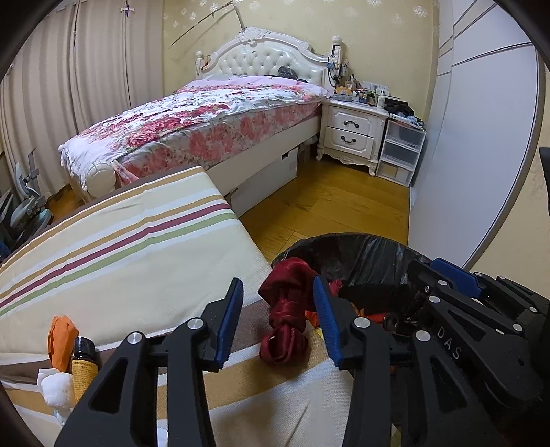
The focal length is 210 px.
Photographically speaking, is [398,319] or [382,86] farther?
[382,86]

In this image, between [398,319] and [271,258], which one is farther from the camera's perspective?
[271,258]

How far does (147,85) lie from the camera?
6.454ft

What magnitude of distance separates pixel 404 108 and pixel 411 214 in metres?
0.854

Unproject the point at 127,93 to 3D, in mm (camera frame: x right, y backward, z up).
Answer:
(-1955, -1759, 1789)

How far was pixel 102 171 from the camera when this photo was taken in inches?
14.54

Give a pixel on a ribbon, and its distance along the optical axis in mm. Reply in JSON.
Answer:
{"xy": [285, 309], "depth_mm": 119}

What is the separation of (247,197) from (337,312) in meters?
1.117

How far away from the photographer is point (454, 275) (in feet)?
0.387

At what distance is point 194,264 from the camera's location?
0.550 ft

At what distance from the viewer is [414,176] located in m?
1.456

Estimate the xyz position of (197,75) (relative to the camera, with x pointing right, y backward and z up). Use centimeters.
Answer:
(-107.6, -210.0, 208.2)

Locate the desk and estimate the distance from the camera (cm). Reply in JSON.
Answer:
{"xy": [138, 261], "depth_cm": 16.7}

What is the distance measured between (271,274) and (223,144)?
0.781m

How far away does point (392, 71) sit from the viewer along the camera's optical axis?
1257 millimetres

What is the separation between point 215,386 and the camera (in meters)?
0.099

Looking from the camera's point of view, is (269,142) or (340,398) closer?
(340,398)

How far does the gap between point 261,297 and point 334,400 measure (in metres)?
0.084

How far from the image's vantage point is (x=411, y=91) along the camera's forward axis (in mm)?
1284
